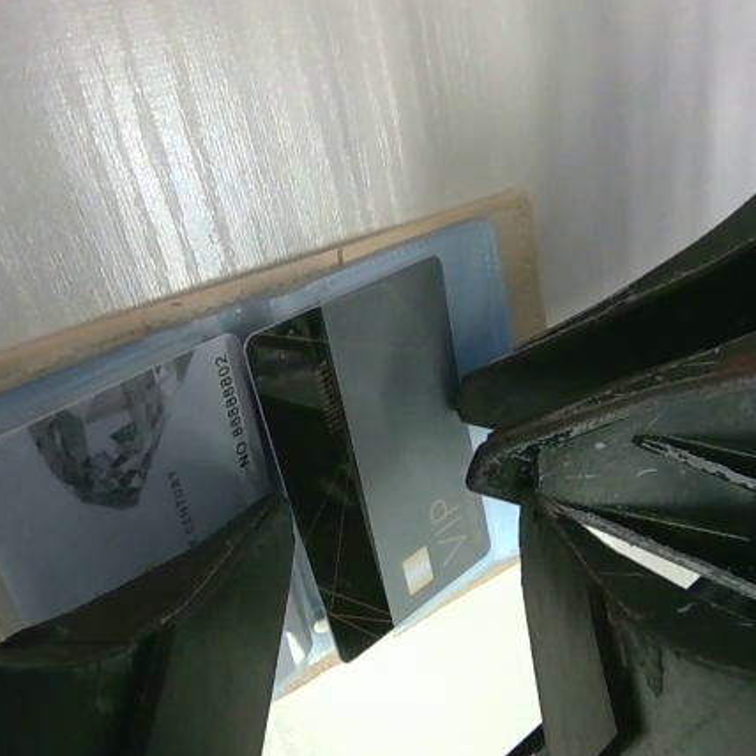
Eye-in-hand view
Question: Could you estimate how far the pale grey card at <90, 483> is from the fingertips of the gripper? (in millimetres) Leave out the unit.
Answer: 62

Question: Estimate the left/right move needed to align the gripper with the grey VIP card at <407, 440>. (in millimetres)
Answer: right 1

Question: How far must the arm move sideways so the gripper is aligned with the black card at <309, 493>? (in millimetres)
Answer: left 20

Question: Can you tell how far the grey VIP card at <407, 440> is from the camera? (in millimetres) Leave out the unit.
Answer: 167

